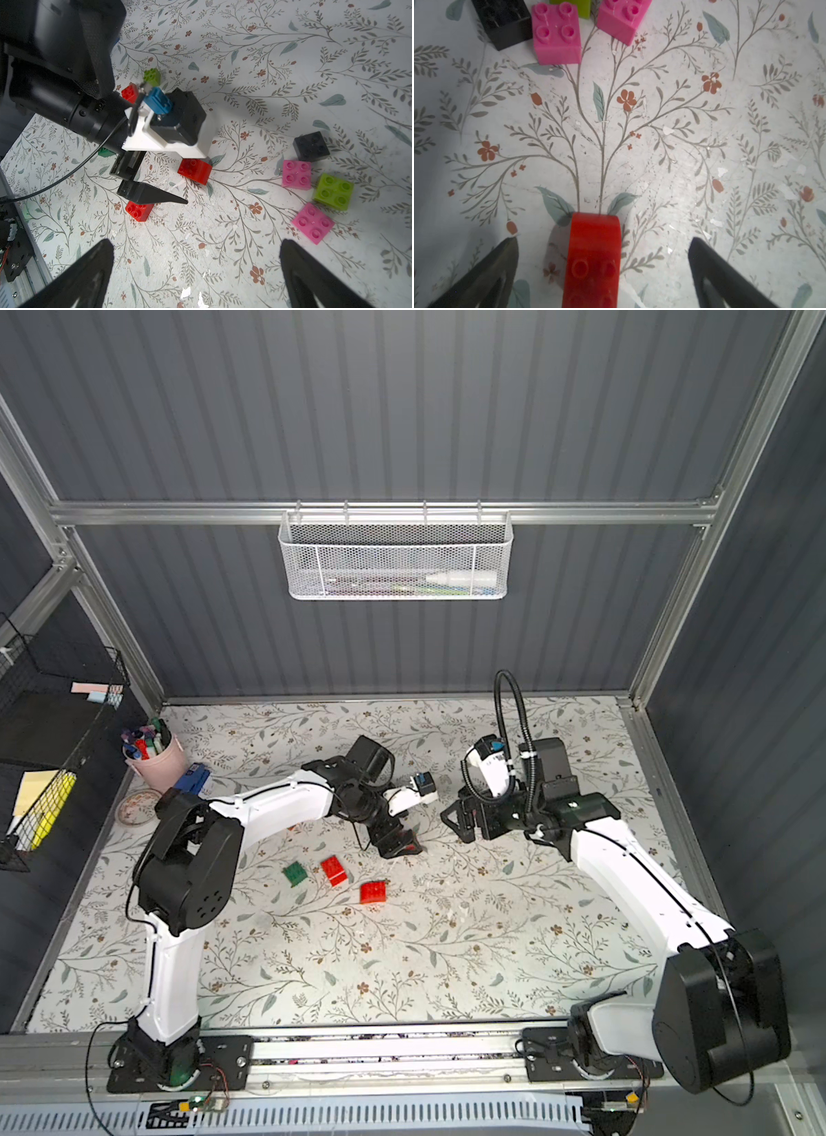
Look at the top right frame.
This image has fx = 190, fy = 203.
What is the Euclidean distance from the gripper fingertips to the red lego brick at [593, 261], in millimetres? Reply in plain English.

Right now, the red lego brick at [593, 261] is 19 mm from the gripper tips.

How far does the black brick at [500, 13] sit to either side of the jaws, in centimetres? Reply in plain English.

The left/right gap between the gripper fingers and the black brick at [500, 13] measures 6.7 cm to the left.

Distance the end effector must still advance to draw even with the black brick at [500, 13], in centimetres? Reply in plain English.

Counting only the direction the gripper points, the black brick at [500, 13] is ahead of the jaw tips by 8.6 cm.

